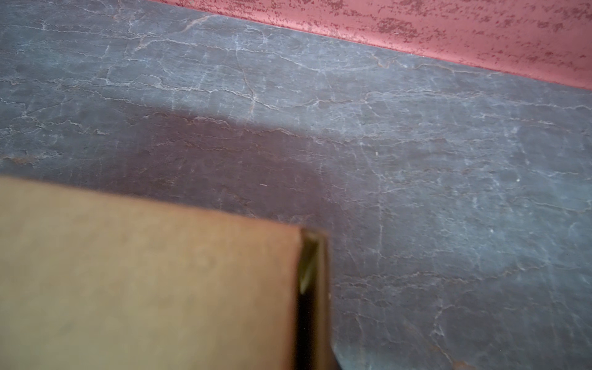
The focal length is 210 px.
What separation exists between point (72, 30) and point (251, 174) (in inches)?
12.39

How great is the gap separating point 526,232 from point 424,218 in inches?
3.38

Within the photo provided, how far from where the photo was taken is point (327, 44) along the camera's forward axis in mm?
268

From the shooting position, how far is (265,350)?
124mm

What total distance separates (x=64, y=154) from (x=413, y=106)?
355 mm

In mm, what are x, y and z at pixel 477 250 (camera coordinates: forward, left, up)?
(169, -150, -54)

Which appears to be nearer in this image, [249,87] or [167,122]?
[167,122]

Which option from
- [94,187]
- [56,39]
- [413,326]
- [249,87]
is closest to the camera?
[413,326]

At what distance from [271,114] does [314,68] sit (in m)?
0.08

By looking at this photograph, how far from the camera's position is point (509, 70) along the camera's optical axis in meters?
0.27

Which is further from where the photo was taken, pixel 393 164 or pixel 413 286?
pixel 393 164

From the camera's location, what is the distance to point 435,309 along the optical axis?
0.15 m

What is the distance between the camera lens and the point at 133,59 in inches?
9.86

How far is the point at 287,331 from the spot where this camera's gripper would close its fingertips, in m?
0.04

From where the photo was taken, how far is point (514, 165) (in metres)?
0.20

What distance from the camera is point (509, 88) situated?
24.3 centimetres

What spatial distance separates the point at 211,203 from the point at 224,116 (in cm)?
9.0

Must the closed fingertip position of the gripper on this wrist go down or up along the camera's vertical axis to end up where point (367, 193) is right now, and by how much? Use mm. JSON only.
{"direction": "up", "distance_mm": 39}

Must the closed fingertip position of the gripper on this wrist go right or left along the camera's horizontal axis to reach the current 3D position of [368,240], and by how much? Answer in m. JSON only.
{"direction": "right", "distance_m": 0.063}

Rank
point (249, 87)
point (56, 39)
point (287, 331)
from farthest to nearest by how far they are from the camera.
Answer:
point (56, 39) > point (249, 87) > point (287, 331)

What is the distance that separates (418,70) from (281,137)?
191 millimetres

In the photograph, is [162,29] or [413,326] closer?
[413,326]

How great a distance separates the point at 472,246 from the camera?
0.17 m

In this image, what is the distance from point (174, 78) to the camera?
239 mm

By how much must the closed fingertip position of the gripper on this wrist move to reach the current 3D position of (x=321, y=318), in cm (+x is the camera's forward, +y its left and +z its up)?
(5.1, -2.1, -4.1)

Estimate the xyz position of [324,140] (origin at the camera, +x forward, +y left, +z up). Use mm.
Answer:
(209, -32, 36)

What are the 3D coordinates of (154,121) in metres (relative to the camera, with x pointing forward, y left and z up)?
(0.214, 0.142, 0.056)
